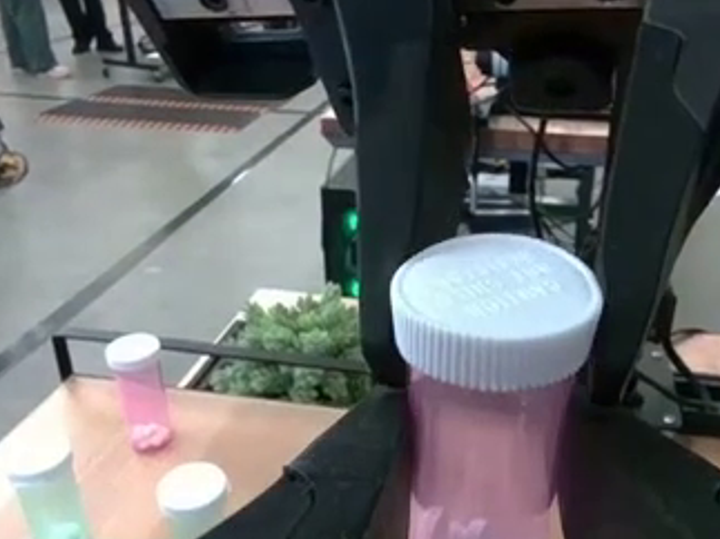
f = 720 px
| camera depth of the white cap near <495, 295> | 9.4 centimeters |
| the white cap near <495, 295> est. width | 2.6 centimeters |
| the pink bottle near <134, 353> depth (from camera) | 37.3 centimeters |
